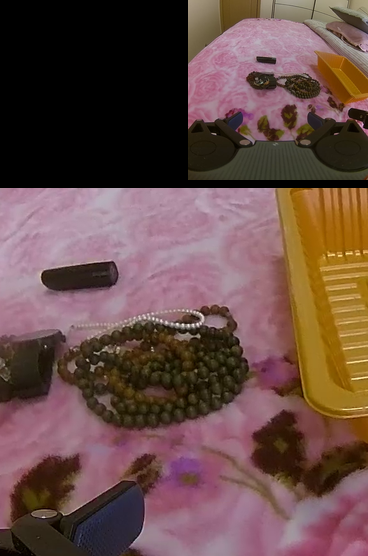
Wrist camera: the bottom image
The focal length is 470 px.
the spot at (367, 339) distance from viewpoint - 298 mm
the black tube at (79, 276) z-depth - 430 mm
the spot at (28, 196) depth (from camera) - 682 mm
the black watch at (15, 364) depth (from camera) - 322 mm
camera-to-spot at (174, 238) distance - 476 mm
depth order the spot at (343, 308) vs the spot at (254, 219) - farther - the spot at (254, 219)
